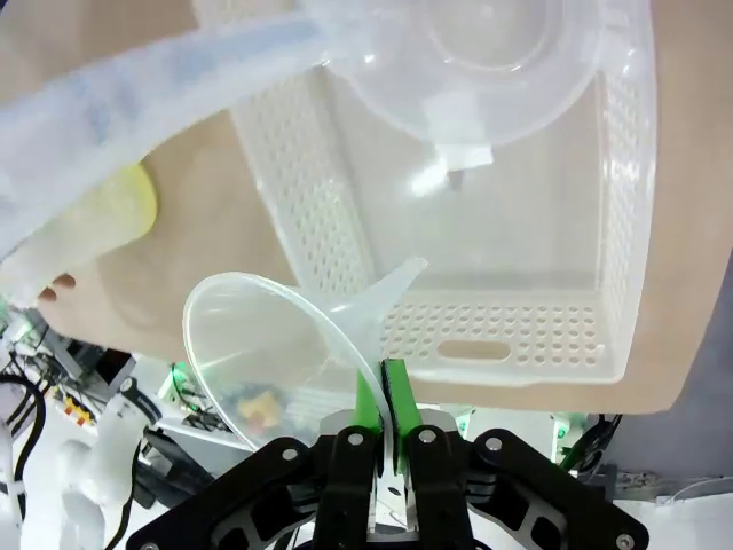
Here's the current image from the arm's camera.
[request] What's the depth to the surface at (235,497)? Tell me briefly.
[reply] The surface at (235,497) lies at roughly 87 mm from the camera.
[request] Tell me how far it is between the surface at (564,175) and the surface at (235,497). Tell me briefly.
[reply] The real-world distance between the surface at (564,175) and the surface at (235,497) is approximately 257 mm.
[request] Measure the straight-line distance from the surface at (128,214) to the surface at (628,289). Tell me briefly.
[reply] The distance separating the surface at (128,214) and the surface at (628,289) is roughly 413 mm.
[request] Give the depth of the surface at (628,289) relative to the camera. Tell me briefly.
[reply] The surface at (628,289) sits 202 mm from the camera.
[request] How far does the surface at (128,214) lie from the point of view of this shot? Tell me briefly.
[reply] Looking through the camera, the surface at (128,214) is about 352 mm away.
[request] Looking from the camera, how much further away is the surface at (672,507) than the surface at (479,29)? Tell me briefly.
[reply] The surface at (672,507) sits deeper in the scene than the surface at (479,29), by 1364 mm.
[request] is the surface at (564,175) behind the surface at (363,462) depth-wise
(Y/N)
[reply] Y
